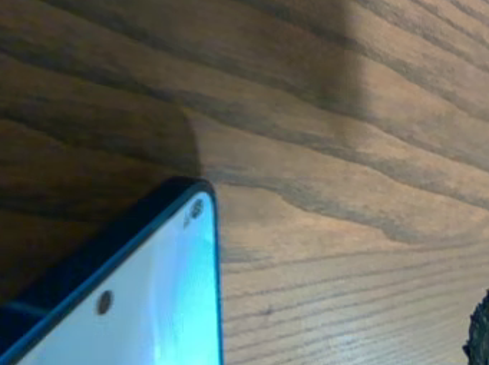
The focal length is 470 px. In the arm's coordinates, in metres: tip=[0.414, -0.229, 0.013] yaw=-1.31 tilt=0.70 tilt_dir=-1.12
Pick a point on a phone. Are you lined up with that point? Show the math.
Phone: pixel (98, 345)
Going straight down, the gripper lands at: (230, 287)
Offset right in the picture: about -0.033 m
Offset up in the picture: about 0.008 m, ignoring height (the point only appears below the landing spot because of the viewpoint)
Picture right, in the arm's axes = (cos(yaw), sin(yaw)) = (cos(-1.31), sin(-1.31)) = (0.258, -0.966)
Picture up, in the arm's axes = (-sin(yaw), cos(yaw)) = (0.966, 0.258)
Move = offset right * picture right + offset up * picture up = -0.033 * (0.258, -0.966) + 0.008 * (0.966, 0.258) = (-0.001, 0.034) m
Target = tip + move = (0.414, -0.229) + (-0.001, 0.034) = (0.413, -0.195) m
Distance to move = sqrt((-0.001)^2 + 0.034^2) = 0.034 m
Lined up (within 0.02 m)? 0.034 >= 0.02, so no
